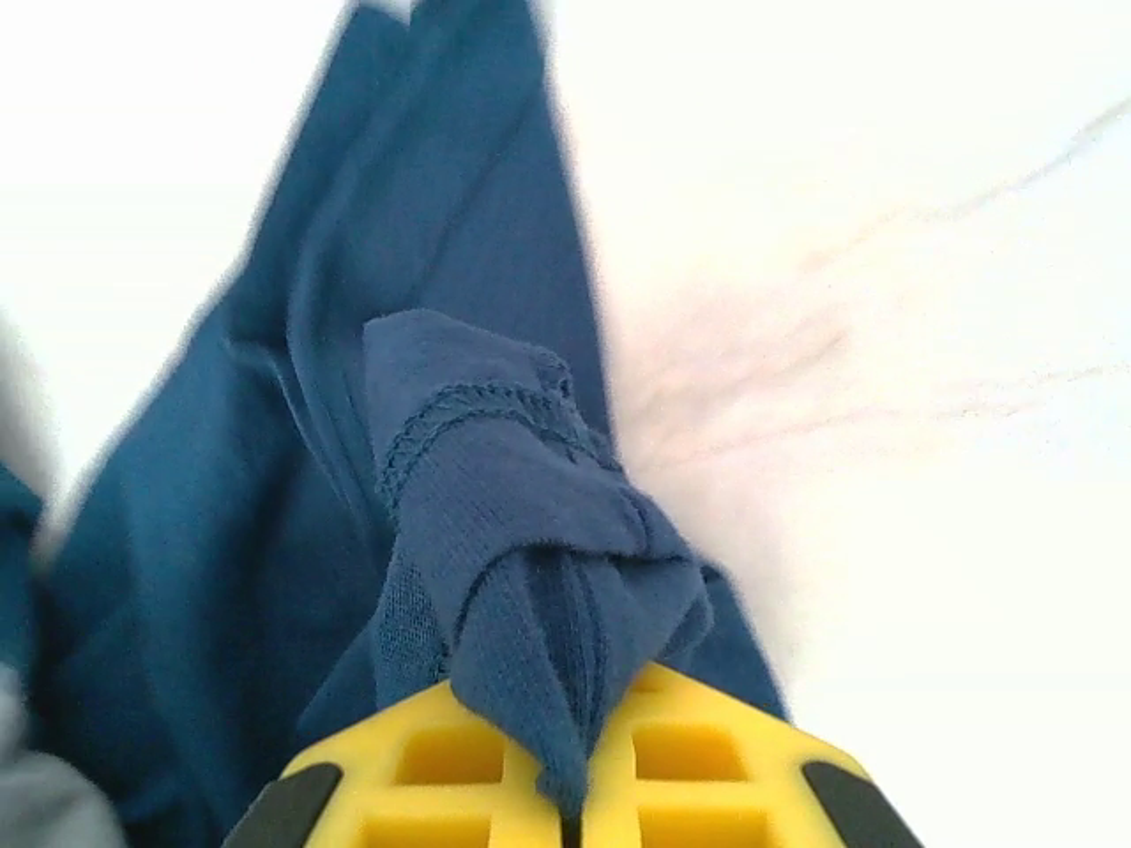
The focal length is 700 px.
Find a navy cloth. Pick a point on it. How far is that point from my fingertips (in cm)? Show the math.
Where the fingertips would meet: at (568, 688), depth ≈ 9.3 cm
Navy cloth: at (218, 610), depth ≈ 17.0 cm
Ahead = object depth - fingertip depth = 17.0 - 9.3 = 7.7 cm
Right of the fingertips ≈ -8.5 cm
Down from the fingertips ≈ 1.0 cm
Total distance = √(ahead² + right² + down²) = √(7.7² + (-8.5)² + 1.0²) = 11.5 cm
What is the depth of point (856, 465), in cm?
17.5
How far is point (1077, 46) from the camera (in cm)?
17.9
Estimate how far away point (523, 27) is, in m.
0.194
